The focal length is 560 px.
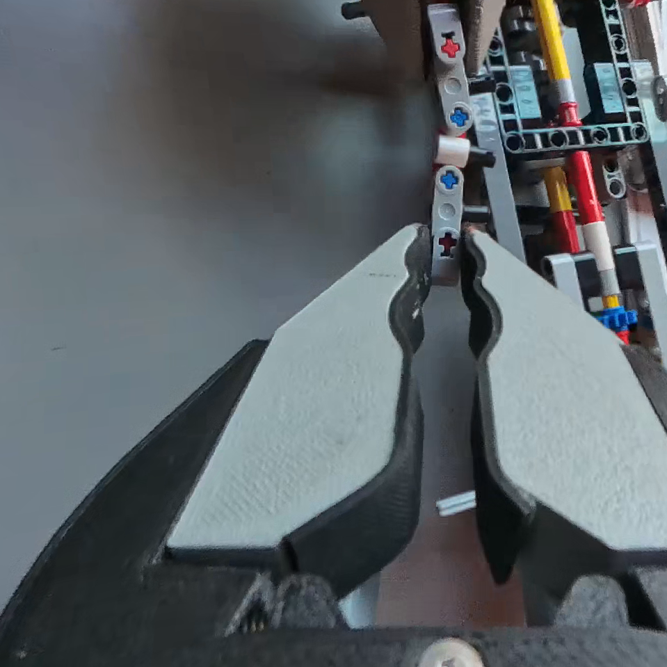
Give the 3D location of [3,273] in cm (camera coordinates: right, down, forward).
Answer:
(-8.5, -1.8, 17.3)

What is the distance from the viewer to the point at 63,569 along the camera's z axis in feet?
0.234

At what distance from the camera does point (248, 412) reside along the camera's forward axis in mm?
87

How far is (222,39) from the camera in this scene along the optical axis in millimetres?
190

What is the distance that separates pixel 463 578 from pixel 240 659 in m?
0.166

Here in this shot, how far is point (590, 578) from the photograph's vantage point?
58 millimetres

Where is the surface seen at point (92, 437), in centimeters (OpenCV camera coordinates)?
(-6.3, 2.8, 17.6)

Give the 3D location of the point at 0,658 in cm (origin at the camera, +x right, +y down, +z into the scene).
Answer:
(-3.0, 3.1, 6.5)

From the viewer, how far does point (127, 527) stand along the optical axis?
0.075 meters

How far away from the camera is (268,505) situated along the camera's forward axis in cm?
7.4

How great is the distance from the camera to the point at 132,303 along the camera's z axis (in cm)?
18.0

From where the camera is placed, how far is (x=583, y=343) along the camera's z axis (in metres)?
0.089

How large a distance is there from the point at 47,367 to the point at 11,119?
7.0cm

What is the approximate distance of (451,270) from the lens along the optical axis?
140 millimetres
